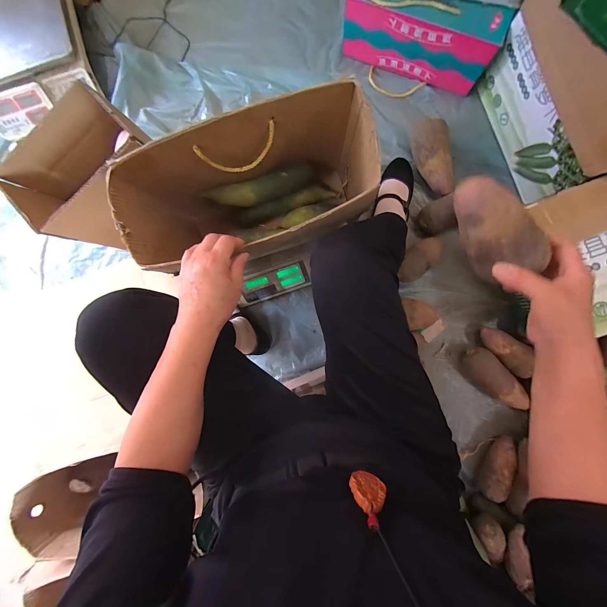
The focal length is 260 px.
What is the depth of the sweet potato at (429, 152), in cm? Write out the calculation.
Edges: (431, 118), (439, 196)
True span ≈ 19.2 cm
Span in pixels = sqrt((439 - 431)^2 + (196 - 118)^2) = 78 px
Distance from the camera = focal length * true span / span in pixels = 260 * 19.2 / 78 = 64.0 cm
